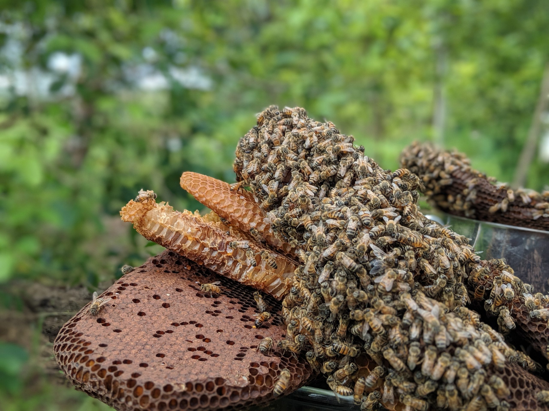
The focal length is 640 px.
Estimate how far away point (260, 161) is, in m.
0.33
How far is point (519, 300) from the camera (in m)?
0.30
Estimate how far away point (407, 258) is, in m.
0.27
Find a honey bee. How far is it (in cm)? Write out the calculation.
Position in the image: (429, 360)
Edge pixels: (425, 375), (432, 345)
Size in pixels = √((432 − 425)² + (375 − 345)²) = 31 px
Real size ≈ 1.2 cm
Distance from the camera = focal length × real size ÷ size in pixels = 640 × 1.2 ÷ 31 = 24.8 cm
